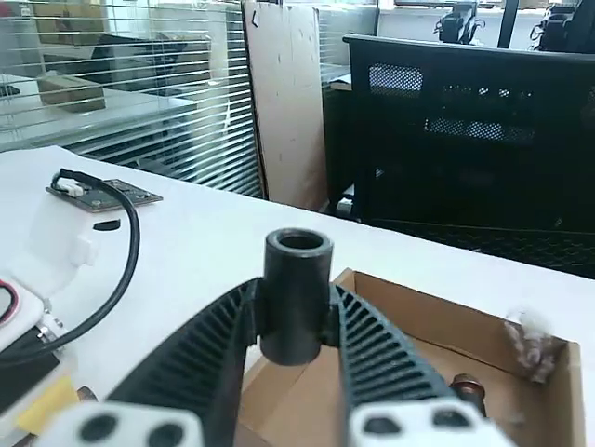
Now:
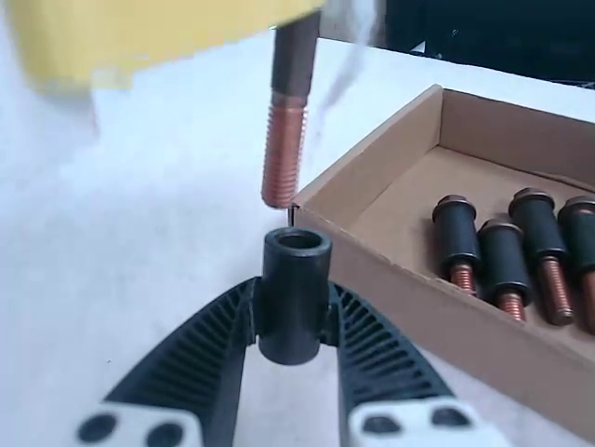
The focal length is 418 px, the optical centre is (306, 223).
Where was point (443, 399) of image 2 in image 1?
on the gripper
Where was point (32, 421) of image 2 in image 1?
out of view
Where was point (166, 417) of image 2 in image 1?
on the gripper
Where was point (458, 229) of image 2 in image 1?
hidden
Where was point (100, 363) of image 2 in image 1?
out of view
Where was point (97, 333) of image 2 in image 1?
out of view
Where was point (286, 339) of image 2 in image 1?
moved
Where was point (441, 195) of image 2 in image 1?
hidden
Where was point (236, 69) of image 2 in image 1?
[181, 238]
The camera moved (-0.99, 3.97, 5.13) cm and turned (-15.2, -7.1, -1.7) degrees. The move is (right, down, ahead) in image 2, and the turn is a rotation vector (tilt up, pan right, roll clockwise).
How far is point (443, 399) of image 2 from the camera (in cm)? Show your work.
Match in image 1: it moves with the camera, so can't triangulate
Estimated depth ~ 8.1 cm
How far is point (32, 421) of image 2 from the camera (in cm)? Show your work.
Match in image 1: out of view, so can't triangulate
Estimated depth ~ 16.1 cm
